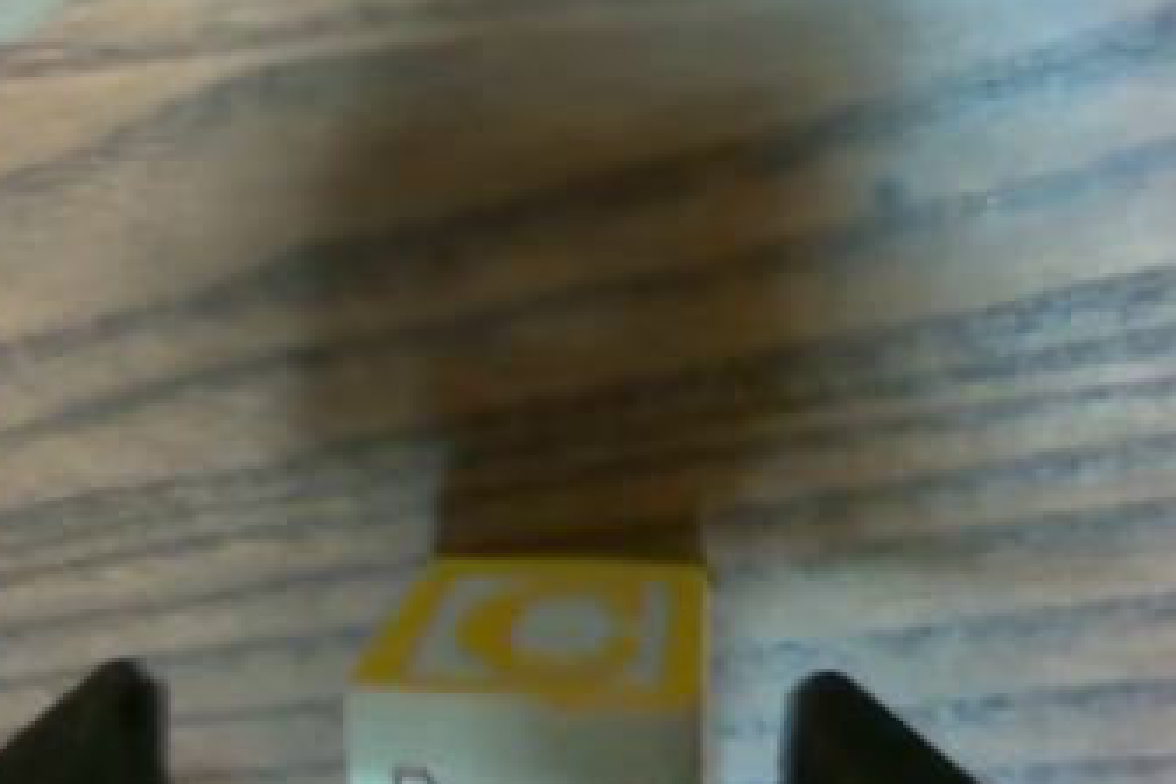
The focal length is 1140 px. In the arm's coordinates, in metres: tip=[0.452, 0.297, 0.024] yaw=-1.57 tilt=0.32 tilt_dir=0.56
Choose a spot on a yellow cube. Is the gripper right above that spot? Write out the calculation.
Yellow cube: at (530, 677)
Spot straight below the gripper: (498, 727)
Offset right in the image ≈ 0.002 m
Offset up in the image ≈ 0.005 m
Image right, in the arm's axes = (cos(yaw), sin(yaw)) = (cos(-1.57), sin(-1.57)) = (0.001, -1.000)
Image up, in the arm's axes = (-sin(yaw), cos(yaw)) = (1.000, 0.001)
Move = offset right · image right + offset up · image up = 0.002 · (0.001, -1.000) + 0.005 · (1.000, 0.001) = (0.005, -0.002) m
New position = tip + move = (0.452, 0.297) + (0.005, -0.002) = (0.457, 0.295) m
Distance to move = √(0.005² + (-0.002)²) = 0.005 m
Lined up (within 0.02 m)? 0.005 < 0.02, so yes
